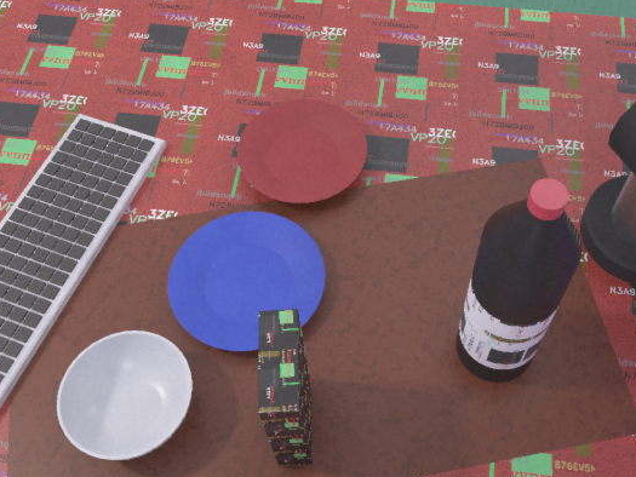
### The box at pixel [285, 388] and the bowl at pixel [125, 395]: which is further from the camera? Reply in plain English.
The more distant is the bowl.

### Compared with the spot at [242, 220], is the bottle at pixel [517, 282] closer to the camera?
Yes.

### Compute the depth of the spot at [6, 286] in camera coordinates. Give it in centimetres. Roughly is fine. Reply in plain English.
About 93 centimetres.

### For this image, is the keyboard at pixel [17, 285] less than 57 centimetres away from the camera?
No.

